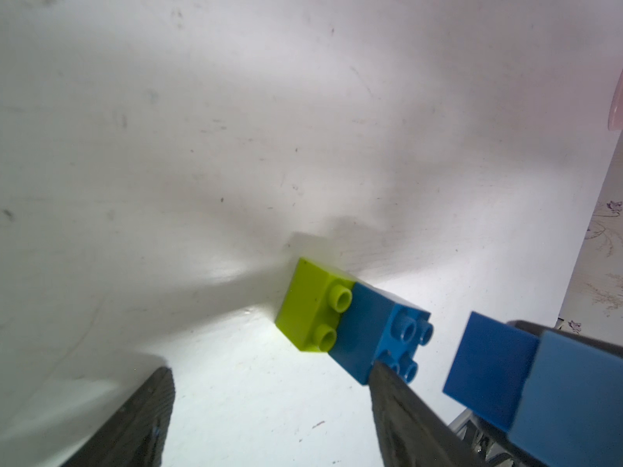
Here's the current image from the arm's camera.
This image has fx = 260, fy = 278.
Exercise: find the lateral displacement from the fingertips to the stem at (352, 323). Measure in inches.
I'd say 1.2 in to the right.
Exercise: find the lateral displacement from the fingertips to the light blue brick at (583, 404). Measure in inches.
I'd say 3.3 in to the right.
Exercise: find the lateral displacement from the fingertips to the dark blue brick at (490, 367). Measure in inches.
I'd say 3.0 in to the right.
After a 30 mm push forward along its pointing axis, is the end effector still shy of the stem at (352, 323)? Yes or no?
no
